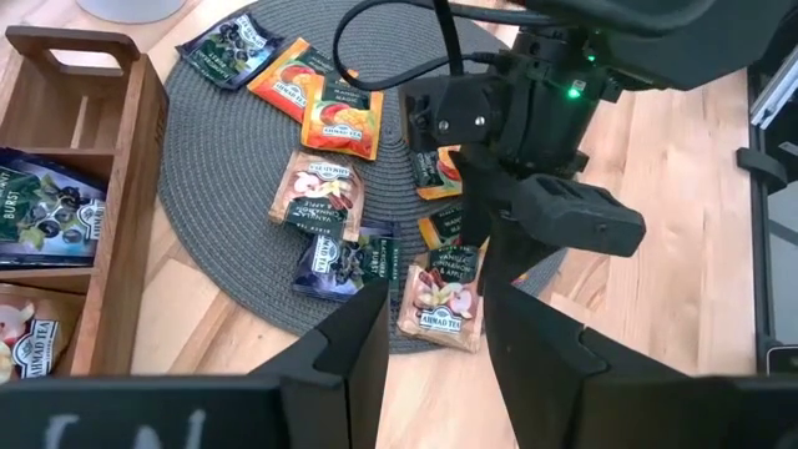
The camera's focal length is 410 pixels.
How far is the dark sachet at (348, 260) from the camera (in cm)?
30.4
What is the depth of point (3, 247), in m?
0.221
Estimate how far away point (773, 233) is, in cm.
41.7
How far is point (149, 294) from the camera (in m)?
0.264
